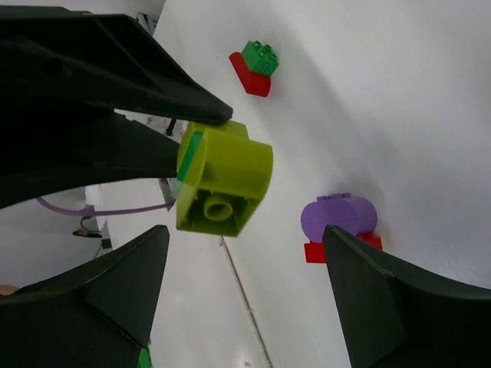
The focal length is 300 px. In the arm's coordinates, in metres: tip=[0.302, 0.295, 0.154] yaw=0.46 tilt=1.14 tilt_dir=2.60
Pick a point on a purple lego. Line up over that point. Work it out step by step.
Purple lego: pixel (347, 211)
Going straight down, the gripper lands at: (245, 231)
Gap right in the image ≈ -0.026 m, after correcting for the viewing angle (in raw pixels, the point is right of the landing spot)
Gap up in the image ≈ 0.003 m
Image right, in the arm's axes = (cos(yaw), sin(yaw)) = (cos(0.46), sin(0.46)) = (0.896, 0.444)
Image up, in the arm's axes = (-sin(yaw), cos(yaw)) = (-0.444, 0.896)
Move = gap right × image right + gap up × image up = -0.026 × (0.896, 0.444) + 0.003 × (-0.444, 0.896) = (-0.025, -0.009) m
New position = tip + move = (0.302, 0.295) + (-0.025, -0.009) = (0.277, 0.286) m
Length of the move = √((-0.025)² + (-0.009)²) = 0.027 m
Lined up already (within 0.02 m)? 0.027 ≥ 0.02, so no
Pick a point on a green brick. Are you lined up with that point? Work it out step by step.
Green brick: pixel (259, 57)
Going straight down, the gripper lands at: (245, 231)
Gap right in the image ≈ -0.129 m, after correcting for the viewing angle (in raw pixels, the point is right of the landing spot)
Gap up in the image ≈ 0.169 m
Image right, in the arm's axes = (cos(yaw), sin(yaw)) = (cos(0.46), sin(0.46)) = (0.896, 0.444)
Image up, in the arm's axes = (-sin(yaw), cos(yaw)) = (-0.444, 0.896)
Move = gap right × image right + gap up × image up = -0.129 × (0.896, 0.444) + 0.169 × (-0.444, 0.896) = (-0.191, 0.094) m
New position = tip + move = (0.302, 0.295) + (-0.191, 0.094) = (0.111, 0.389) m
Length of the move = √((-0.191)² + 0.094²) = 0.213 m
Lined up (within 0.02 m)? 0.213 ≥ 0.02, so no
